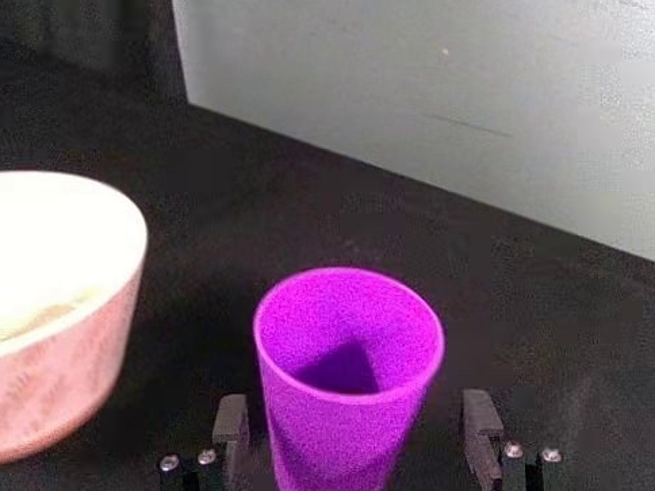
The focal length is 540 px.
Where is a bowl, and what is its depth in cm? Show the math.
Location: (15, 267)
Edge pixels: (16, 172), (16, 459)
Size in the image = 459 - 172 = 287 px
True size: about 13.5 cm
Distance from the camera = focal length * true size / size in the image = 540 * 13.5 / 287 = 25.4 cm
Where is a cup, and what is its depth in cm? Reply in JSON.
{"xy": [349, 341], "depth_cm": 22.0}
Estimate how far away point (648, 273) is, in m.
0.371
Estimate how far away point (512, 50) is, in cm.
66.0
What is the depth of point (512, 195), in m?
0.738
